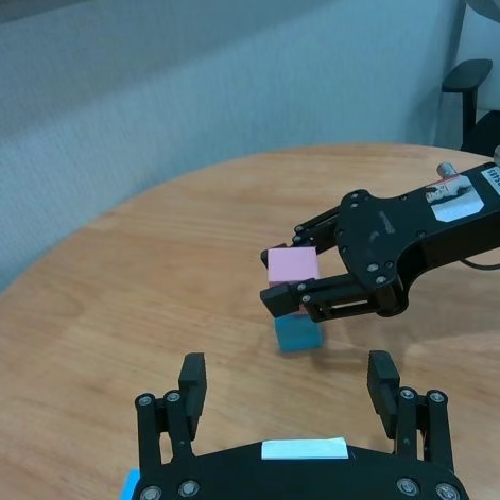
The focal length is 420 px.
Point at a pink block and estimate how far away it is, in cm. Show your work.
Position in the image: (293, 266)
Opposite edges: (267, 267), (317, 260)
Apparent span = sqrt((317 - 267)^2 + (267 - 260)^2) = 50 px
Real span: about 3.1 cm
Distance = focal length * real span / apparent span = 420 * 3.1 / 50 = 26.0 cm
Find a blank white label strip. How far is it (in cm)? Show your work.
Position in the image: (305, 450)
Opposite edges: (261, 450), (347, 448)
Apparent span = sqrt((347 - 261)^2 + (450 - 448)^2) = 86 px
Real span: about 2.2 cm
Distance = focal length * real span / apparent span = 420 * 2.2 / 86 = 10.7 cm
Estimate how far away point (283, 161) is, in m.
0.519
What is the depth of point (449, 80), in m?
1.071
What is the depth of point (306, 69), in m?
0.720
